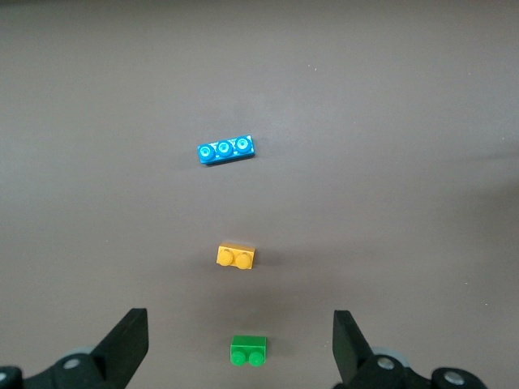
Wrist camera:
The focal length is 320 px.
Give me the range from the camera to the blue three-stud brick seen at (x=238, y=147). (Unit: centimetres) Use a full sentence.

By my estimate, the blue three-stud brick seen at (x=238, y=147) is 53.4cm from the camera.

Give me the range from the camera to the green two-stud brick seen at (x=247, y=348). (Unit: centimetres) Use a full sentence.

By my estimate, the green two-stud brick seen at (x=247, y=348) is 55.5cm from the camera.

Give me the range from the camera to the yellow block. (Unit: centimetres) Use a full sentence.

By my estimate, the yellow block is 54.8cm from the camera.

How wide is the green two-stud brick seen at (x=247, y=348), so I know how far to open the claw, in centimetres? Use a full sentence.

The width across the green two-stud brick seen at (x=247, y=348) works out to 4.3cm.

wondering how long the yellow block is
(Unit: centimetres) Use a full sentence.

Lengthwise, the yellow block comes in at around 6.0cm.

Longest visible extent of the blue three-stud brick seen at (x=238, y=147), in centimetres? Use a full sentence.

In real life, the blue three-stud brick seen at (x=238, y=147) is about 9.3cm long.

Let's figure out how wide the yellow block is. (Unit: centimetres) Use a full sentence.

Width-wise, the yellow block comes in at 3.7cm.

